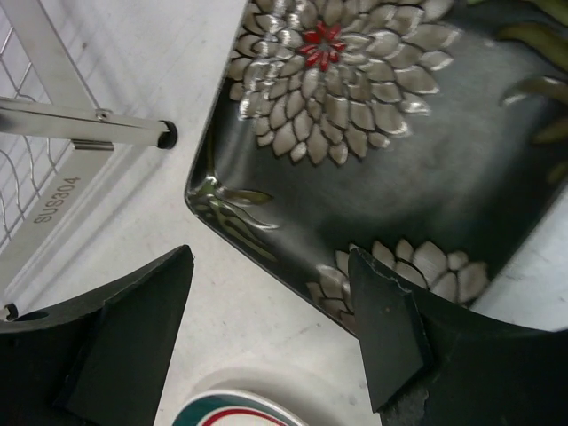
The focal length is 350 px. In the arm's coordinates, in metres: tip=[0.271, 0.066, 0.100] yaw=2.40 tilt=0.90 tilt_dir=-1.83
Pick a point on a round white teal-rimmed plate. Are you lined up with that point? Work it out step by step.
Round white teal-rimmed plate: pixel (216, 407)
Spot straight below the gripper: (337, 232)
Gap right in the image ≈ -0.099 m
Gap up in the image ≈ -0.153 m
Image right, in the arm's axes = (cos(yaw), sin(yaw)) = (cos(2.40), sin(2.40)) = (-0.737, 0.675)
Image up, in the arm's axes = (-sin(yaw), cos(yaw)) = (-0.675, -0.737)
Move = gap right × image right + gap up × image up = -0.099 × (-0.737, 0.675) + (-0.153) × (-0.675, -0.737) = (0.176, 0.046) m
New position = tip + move = (0.271, 0.066) + (0.176, 0.046) = (0.447, 0.112) m
Length of the move = √(0.176² + 0.046²) = 0.182 m
Lined up (within 0.02 m)? 0.182 ≥ 0.02, so no
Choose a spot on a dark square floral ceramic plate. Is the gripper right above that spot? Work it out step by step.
Dark square floral ceramic plate: pixel (395, 129)
Spot straight below the gripper: (337, 232)
Gap right in the image ≈ 0.032 m
Gap up in the image ≈ 0.060 m
Image right, in the arm's axes = (cos(yaw), sin(yaw)) = (cos(2.40), sin(2.40)) = (-0.737, 0.675)
Image up, in the arm's axes = (-sin(yaw), cos(yaw)) = (-0.675, -0.737)
Move = gap right × image right + gap up × image up = 0.032 × (-0.737, 0.675) + 0.060 × (-0.675, -0.737) = (-0.064, -0.023) m
New position = tip + move = (0.271, 0.066) + (-0.064, -0.023) = (0.207, 0.043) m
Length of the move = √((-0.064)² + (-0.023)²) = 0.068 m
Lined up (within 0.02 m)? 0.068 ≥ 0.02, so no
